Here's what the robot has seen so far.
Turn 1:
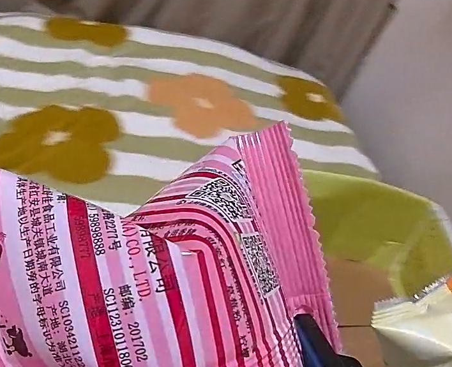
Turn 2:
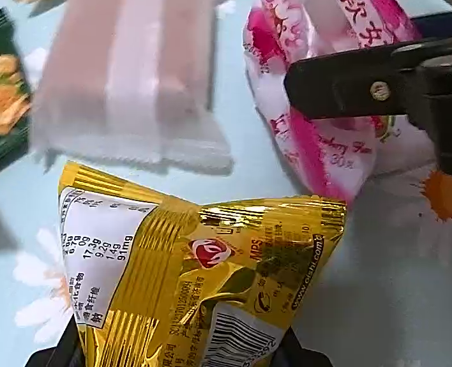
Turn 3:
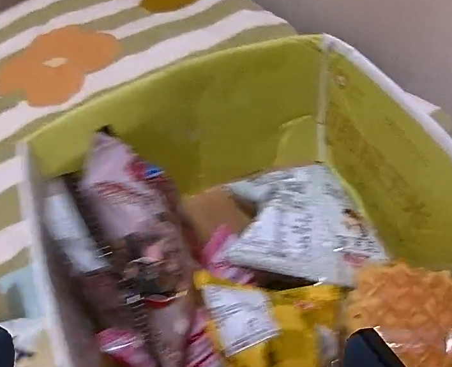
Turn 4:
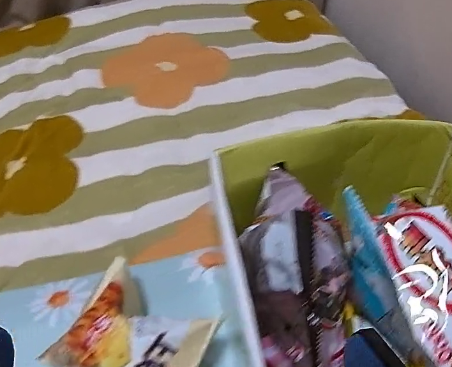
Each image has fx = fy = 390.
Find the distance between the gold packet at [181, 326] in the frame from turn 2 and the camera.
8.1 cm
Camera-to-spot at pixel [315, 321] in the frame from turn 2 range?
13.7 cm
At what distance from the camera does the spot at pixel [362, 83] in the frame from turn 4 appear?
85.5 cm
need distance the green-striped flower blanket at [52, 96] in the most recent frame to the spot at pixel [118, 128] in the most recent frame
20.9 cm
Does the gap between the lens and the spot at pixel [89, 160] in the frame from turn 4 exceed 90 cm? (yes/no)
no
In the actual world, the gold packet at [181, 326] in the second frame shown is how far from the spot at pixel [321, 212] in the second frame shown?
4.4 cm
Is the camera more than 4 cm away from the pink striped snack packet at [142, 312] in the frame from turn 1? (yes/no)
yes
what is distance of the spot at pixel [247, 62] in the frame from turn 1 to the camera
128.3 cm
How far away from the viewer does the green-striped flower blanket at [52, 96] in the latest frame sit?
81.2 cm
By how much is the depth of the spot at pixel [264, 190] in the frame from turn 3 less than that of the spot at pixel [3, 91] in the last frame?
55.2 cm
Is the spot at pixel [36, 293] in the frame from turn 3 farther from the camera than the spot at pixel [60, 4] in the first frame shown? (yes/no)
no
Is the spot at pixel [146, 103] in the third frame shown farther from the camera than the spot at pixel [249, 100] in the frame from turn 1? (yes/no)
no
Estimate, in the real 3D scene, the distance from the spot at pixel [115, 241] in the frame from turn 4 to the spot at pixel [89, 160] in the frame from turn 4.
19.1 cm
